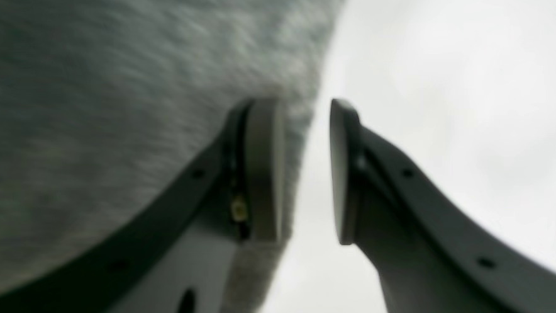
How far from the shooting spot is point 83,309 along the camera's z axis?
48 millimetres

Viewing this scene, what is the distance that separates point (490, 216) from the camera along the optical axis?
6.57 inches

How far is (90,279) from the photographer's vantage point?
0.054m

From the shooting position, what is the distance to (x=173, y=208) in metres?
0.072

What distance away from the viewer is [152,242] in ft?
0.205

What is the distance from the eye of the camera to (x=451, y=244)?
0.057m
